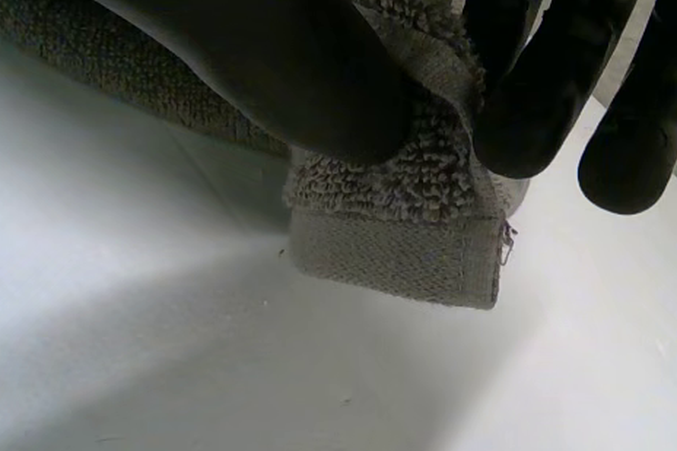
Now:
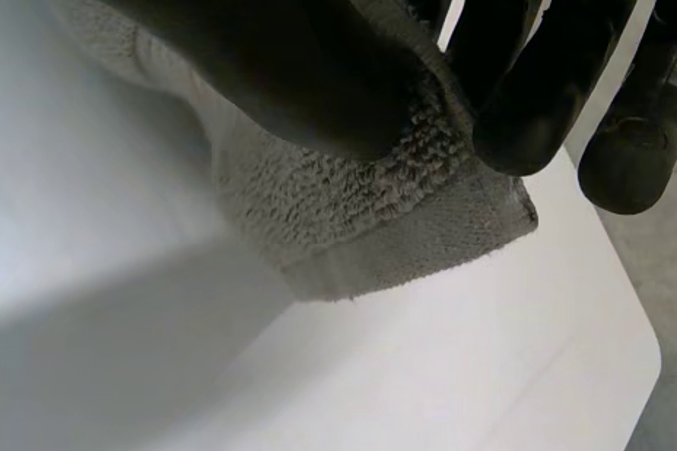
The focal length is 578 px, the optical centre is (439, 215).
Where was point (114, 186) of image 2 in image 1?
[256, 341]
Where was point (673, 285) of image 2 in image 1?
out of view
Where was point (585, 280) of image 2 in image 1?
out of view
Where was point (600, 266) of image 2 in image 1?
out of view
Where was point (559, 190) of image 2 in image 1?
out of view
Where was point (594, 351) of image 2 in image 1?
out of view
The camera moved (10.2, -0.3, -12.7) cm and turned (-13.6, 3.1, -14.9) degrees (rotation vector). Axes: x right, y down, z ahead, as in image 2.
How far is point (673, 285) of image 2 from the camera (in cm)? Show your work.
In image 1: out of view, so can't triangulate
Depth by eye ~ 72.7 cm
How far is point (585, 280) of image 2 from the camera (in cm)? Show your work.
In image 1: out of view, so can't triangulate
Depth by eye ~ 64.9 cm
